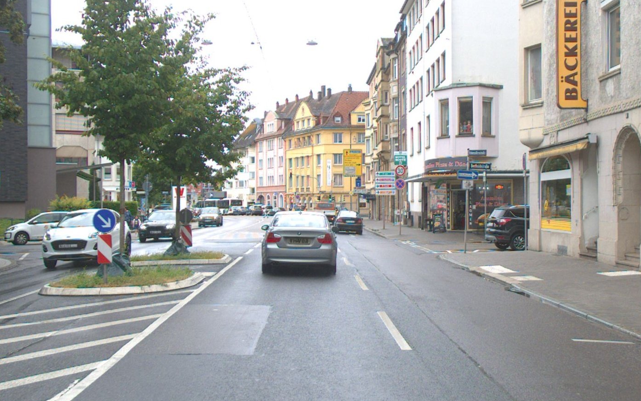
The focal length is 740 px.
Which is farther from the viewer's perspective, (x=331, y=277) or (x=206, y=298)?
(x=331, y=277)

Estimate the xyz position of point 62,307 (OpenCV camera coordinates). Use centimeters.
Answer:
(-410, 162, 1189)

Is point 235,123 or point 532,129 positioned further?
point 532,129

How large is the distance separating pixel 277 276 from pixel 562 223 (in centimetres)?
1051

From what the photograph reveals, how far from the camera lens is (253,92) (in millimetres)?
20313

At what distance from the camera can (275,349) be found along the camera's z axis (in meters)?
8.20

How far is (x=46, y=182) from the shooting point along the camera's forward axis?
151ft

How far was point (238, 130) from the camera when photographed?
20616mm

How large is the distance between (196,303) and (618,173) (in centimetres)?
1180

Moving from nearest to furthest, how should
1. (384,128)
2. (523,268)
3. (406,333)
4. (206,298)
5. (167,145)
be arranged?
(406,333), (206,298), (523,268), (167,145), (384,128)

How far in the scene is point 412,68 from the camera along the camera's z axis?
55.3m

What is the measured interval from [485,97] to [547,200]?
54.5 feet

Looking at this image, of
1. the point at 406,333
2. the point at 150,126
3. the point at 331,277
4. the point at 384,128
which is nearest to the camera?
the point at 406,333

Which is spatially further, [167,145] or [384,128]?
[384,128]

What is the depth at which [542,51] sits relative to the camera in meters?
24.3

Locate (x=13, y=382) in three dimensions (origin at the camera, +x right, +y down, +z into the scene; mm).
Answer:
(-2747, 1553, 6692)

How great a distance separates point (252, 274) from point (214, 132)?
4630mm

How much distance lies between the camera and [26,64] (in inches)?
1664

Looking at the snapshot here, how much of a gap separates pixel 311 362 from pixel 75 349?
106 inches

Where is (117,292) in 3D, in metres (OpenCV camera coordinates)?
(-3.59, 1.55, 13.18)

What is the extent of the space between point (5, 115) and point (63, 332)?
13429mm

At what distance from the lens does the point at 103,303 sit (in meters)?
12.2

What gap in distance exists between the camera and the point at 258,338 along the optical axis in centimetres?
884
